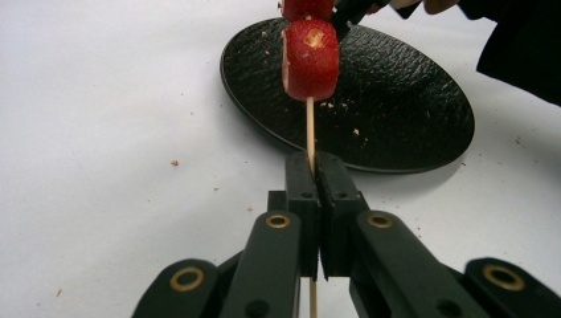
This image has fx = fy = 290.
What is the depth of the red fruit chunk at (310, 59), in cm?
8.8
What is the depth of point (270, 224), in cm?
7.0
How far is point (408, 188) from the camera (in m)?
0.20
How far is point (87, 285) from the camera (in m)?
0.13
